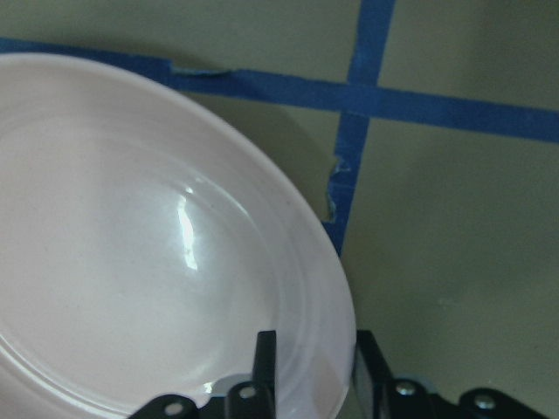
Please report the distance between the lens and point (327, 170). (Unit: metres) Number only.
0.146
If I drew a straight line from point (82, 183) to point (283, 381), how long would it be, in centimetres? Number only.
11.6
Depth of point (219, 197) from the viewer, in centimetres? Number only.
15.0
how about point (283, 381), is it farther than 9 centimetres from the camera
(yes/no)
Yes.
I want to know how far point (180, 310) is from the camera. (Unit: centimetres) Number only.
16.9
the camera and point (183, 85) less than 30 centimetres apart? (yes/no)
Yes.
